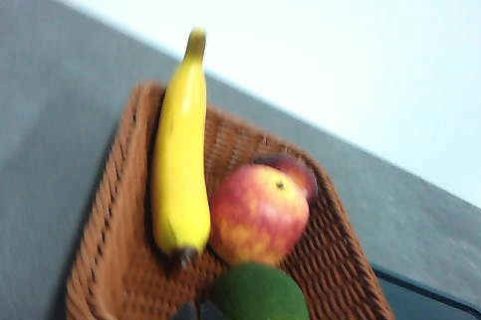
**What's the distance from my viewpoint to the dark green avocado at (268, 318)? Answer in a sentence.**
The dark green avocado at (268, 318) sits about 9 in away.

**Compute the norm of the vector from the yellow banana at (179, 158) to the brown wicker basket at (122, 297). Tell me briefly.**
4 in

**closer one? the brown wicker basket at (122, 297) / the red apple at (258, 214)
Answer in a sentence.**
The brown wicker basket sits closer.

